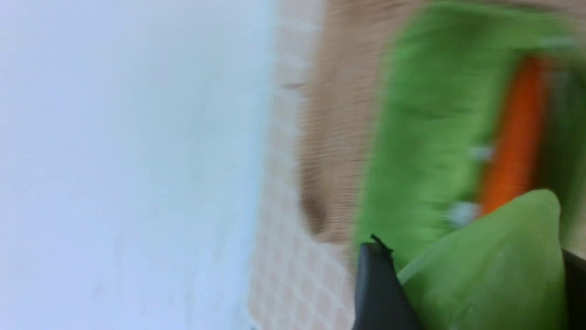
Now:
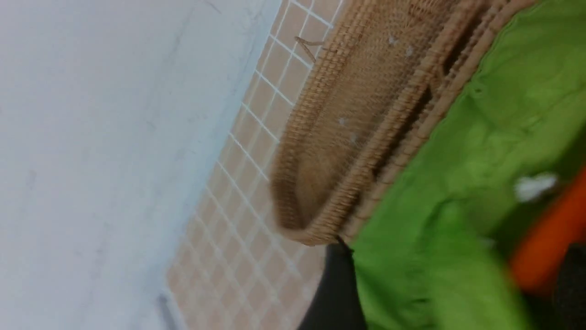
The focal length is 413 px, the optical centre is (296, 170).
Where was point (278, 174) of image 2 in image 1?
[305, 193]
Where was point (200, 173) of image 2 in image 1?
[251, 212]
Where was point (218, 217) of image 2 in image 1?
[275, 246]
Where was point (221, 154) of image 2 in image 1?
[264, 191]
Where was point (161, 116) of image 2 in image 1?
[207, 173]
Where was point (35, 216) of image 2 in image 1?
[130, 279]
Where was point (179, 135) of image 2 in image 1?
[225, 185]
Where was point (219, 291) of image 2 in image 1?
[291, 309]
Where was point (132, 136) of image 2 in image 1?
[188, 196]
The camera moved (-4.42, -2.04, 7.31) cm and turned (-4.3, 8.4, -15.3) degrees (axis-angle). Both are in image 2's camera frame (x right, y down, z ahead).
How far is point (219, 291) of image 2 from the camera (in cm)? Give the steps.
Match in image 1: (291, 309)
Lens distortion: small
With the camera's turn undone = (291, 309) rotated by (4.3, -8.4, 15.3) degrees = (199, 264)
Shift in y = 264 - 291 = -27 px
Pixels from centre = 264 - 170 = 94 px
Depth = (focal length * move down - pixels from centre * move ahead) / shift = (413 * (-2.04) - 94 * 7.31) / (-27) = (-842.52 - 687.14) / (-27) = -1529.66 / (-27) = 56.7 cm
